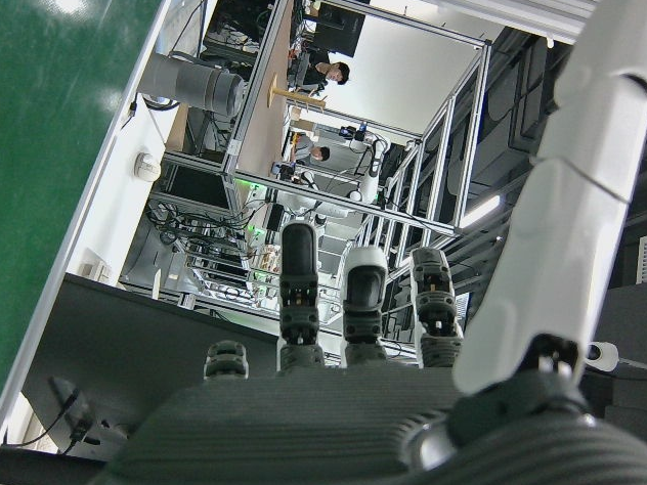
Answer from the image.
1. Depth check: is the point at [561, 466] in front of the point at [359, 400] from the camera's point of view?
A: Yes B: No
A
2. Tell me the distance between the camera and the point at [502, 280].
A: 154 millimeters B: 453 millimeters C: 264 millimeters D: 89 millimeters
D
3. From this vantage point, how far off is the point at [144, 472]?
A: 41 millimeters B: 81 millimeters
B
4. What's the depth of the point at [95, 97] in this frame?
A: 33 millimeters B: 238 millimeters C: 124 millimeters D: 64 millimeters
B
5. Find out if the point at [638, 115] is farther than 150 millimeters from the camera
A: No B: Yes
A
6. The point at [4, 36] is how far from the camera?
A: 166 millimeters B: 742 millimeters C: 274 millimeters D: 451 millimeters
A
